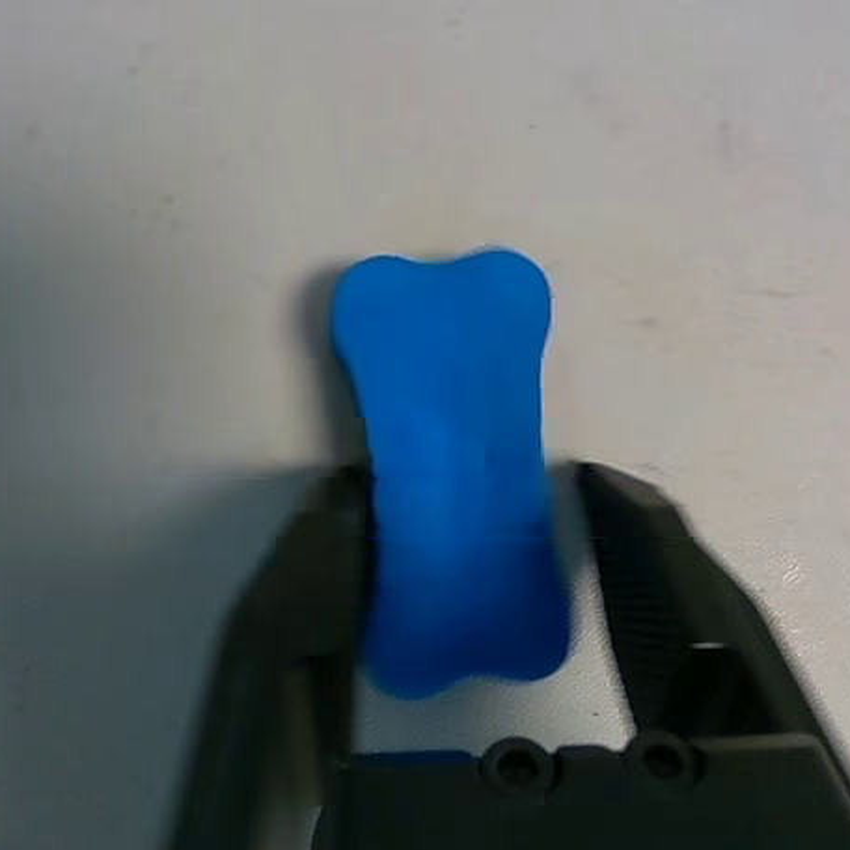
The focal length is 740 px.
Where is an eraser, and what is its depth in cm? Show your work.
Location: (448, 483)
Endpoints: (437, 262), (462, 679)
Apparent span = sqrt((462 - 437)^2 + (679 - 262)^2) = 418 px
Physical span ≈ 7.3 cm
Distance from the camera = focal length * physical span / apparent span = 740 * 7.3 / 418 = 12.9 cm
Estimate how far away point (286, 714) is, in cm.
7.9
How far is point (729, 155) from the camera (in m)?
0.158
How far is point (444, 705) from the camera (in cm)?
15.1
